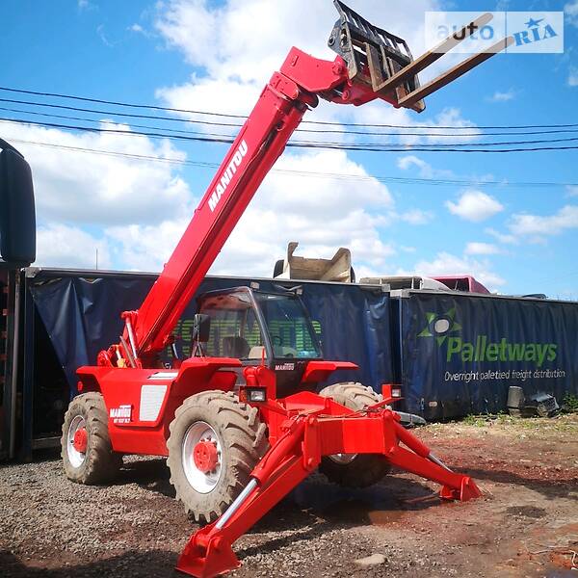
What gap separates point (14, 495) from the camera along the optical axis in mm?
6613

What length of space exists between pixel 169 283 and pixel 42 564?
3.43m

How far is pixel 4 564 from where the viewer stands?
4570 millimetres

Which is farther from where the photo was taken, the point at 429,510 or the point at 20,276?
the point at 20,276

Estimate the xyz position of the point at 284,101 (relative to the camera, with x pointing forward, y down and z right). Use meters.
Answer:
(6.39, -1.91, -0.04)

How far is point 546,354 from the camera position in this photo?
13633mm

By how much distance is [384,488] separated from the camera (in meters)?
6.91

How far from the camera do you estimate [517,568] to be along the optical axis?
14.3 feet

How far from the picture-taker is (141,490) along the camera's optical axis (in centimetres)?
689

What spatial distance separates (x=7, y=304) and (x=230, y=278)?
3.27m

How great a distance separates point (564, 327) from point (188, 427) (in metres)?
11.0

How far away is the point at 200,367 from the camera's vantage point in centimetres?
606

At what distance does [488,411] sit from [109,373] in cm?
798

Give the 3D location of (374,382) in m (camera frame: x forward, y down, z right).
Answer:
(11.24, 1.69, 1.53)

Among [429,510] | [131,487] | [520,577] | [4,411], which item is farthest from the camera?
[4,411]

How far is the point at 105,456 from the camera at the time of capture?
283 inches

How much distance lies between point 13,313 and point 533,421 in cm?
932

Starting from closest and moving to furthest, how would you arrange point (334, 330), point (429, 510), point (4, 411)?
point (429, 510)
point (4, 411)
point (334, 330)

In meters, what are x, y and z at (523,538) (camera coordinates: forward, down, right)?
(4.98, 1.99, 1.87)

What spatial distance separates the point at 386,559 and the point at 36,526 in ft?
10.0

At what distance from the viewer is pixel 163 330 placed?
24.5 ft

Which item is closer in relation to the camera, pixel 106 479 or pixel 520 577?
pixel 520 577

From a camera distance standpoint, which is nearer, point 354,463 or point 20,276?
point 354,463
